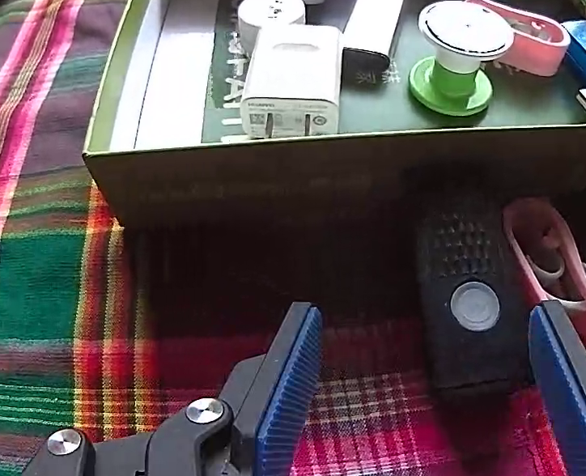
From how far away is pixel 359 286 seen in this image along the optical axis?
14.8 cm

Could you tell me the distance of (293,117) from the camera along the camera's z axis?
0.531 ft

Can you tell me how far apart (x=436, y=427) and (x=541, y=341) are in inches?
1.65

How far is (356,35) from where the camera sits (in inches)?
7.35

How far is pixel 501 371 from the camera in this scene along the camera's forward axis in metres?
0.11

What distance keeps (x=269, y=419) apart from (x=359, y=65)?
14.7cm

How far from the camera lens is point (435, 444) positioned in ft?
0.40

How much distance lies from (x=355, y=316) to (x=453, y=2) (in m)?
0.12

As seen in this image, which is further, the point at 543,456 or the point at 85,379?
the point at 85,379

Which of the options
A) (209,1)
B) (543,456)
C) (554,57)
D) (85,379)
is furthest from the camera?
(209,1)

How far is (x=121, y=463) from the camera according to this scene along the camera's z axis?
8.0 centimetres

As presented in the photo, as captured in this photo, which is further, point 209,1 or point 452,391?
point 209,1

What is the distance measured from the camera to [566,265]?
13.0 cm

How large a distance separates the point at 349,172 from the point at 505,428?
85mm

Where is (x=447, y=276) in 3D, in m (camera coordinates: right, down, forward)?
(0.040, 0.010, 0.125)

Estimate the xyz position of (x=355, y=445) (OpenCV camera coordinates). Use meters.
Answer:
(0.014, 0.056, 0.125)

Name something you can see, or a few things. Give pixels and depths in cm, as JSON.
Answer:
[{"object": "pink clip", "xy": [558, 263], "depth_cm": 13.2}, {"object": "box", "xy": [416, 160], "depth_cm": 13.6}]

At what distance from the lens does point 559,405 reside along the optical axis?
0.09 m
